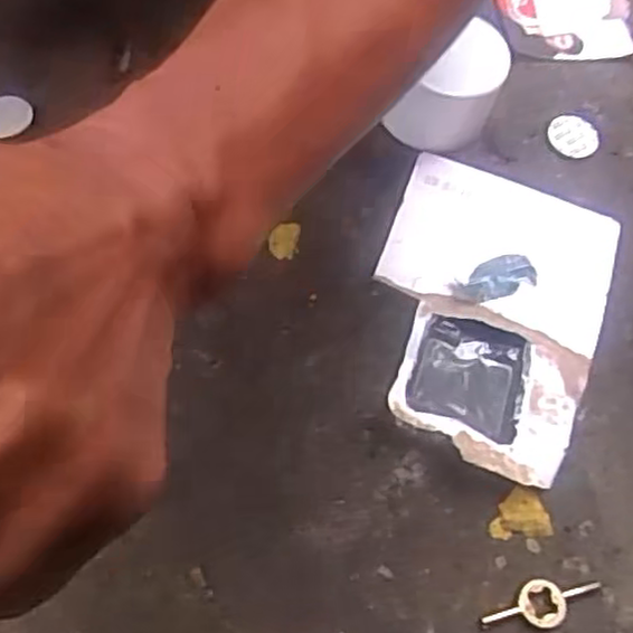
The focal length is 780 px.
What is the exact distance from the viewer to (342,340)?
1.188 ft

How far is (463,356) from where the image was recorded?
36.4cm

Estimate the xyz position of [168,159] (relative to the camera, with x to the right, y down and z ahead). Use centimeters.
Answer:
(-3.6, -3.8, 18.4)

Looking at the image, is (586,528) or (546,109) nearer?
(586,528)

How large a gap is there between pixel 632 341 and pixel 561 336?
4.4cm

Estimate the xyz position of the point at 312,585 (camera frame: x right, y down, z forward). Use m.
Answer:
(-0.002, 0.109, 0.313)

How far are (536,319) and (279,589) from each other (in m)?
0.169

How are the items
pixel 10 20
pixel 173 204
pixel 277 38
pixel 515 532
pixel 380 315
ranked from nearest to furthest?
1. pixel 173 204
2. pixel 277 38
3. pixel 515 532
4. pixel 380 315
5. pixel 10 20

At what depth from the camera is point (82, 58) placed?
0.421 meters

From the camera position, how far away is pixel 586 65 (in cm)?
46.6

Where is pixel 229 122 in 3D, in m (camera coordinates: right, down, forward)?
(-0.022, -0.049, 0.195)

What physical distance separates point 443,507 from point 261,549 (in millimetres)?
79

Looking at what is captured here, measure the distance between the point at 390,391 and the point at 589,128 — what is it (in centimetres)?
20.4

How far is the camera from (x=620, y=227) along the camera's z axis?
41.7cm

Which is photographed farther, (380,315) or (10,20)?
(10,20)

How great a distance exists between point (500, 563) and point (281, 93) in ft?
0.717

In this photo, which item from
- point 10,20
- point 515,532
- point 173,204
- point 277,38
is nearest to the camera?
point 173,204

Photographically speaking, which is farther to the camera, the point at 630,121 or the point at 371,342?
the point at 630,121

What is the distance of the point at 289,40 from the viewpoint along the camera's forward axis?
20.6 cm

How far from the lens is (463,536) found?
33.0 centimetres

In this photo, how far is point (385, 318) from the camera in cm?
36.8

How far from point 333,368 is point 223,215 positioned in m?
0.171

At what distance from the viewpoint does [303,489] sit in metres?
0.329
